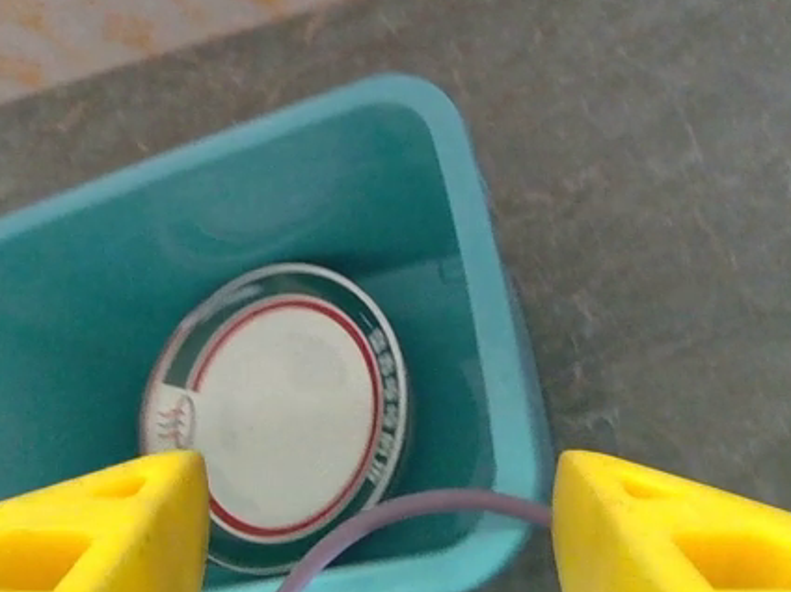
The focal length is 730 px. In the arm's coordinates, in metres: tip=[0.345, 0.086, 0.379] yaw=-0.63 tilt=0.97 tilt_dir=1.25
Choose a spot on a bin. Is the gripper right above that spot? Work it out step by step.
Bin: pixel (484, 257)
Where the gripper would land: (653, 546)
Gap right in the picture: about -0.032 m
Gap up in the picture: about 0.104 m
Picture right, in the arm's axes = (cos(yaw), sin(yaw)) = (cos(-0.63), sin(-0.63)) = (0.808, -0.589)
Picture up, in the arm's axes = (-sin(yaw), cos(yaw)) = (0.589, 0.808)
Move = gap right * picture right + gap up * picture up = -0.032 * (0.808, -0.589) + 0.104 * (0.589, 0.808) = (0.035, 0.103) m
New position = tip + move = (0.345, 0.086) + (0.035, 0.103) = (0.380, 0.189) m
Distance to move = sqrt(0.035^2 + 0.103^2) = 0.109 m
Lined up (within 0.02 m)? 0.109 >= 0.02, so no
